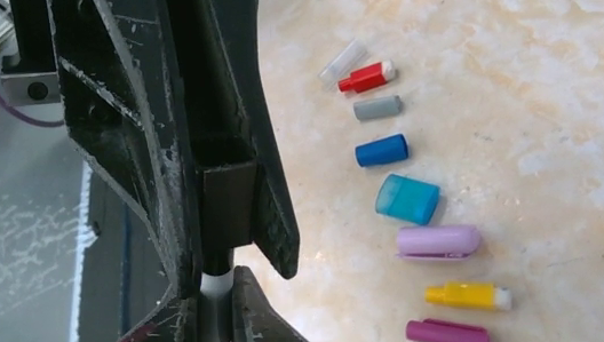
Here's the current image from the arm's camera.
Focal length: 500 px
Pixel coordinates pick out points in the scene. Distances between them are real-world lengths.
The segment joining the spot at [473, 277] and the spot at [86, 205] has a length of 37.0cm.
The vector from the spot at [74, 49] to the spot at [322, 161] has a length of 25.2cm.
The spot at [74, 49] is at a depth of 12.9cm.
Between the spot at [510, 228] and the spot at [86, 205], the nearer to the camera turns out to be the spot at [510, 228].
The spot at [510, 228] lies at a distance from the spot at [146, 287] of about 26.7cm.
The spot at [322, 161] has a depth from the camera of 36.7cm.
